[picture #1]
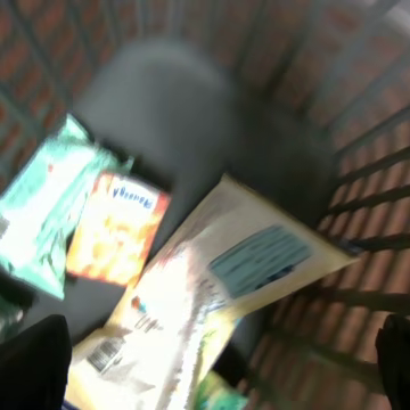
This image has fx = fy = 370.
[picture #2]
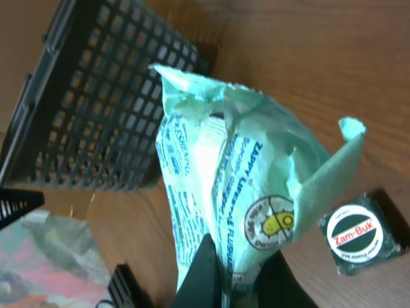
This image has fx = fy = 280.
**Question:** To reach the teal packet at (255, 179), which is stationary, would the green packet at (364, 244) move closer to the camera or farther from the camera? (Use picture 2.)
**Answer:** Closer.

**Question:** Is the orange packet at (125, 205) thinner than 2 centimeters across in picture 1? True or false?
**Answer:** False.

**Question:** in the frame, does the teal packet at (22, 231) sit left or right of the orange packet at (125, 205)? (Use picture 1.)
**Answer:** Left.

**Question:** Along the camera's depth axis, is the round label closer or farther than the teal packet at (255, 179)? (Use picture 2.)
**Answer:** Farther.

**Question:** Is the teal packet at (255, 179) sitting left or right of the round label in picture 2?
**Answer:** Left.

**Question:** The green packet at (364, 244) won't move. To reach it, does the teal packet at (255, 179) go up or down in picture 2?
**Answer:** Down.

